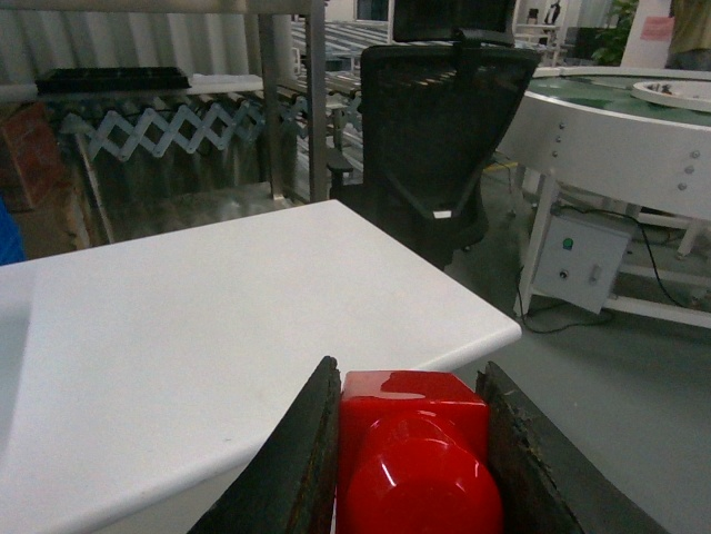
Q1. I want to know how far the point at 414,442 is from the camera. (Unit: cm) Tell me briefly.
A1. The point at 414,442 sits 7.5 cm from the camera.

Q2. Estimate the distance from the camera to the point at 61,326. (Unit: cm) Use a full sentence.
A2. The camera is separated from the point at 61,326 by 54.5 cm.

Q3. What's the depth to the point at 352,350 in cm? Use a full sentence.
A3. The range from the camera to the point at 352,350 is 51.7 cm.

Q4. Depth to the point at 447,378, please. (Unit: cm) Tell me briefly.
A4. The point at 447,378 sits 10.7 cm from the camera.

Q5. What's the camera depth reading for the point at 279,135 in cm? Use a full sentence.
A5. Along the camera's viewing axis, the point at 279,135 is 153.9 cm out.

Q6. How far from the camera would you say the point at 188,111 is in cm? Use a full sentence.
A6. The range from the camera to the point at 188,111 is 160.7 cm.

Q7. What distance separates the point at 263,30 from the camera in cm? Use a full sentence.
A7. The picture puts the point at 263,30 at a depth of 137.9 cm.

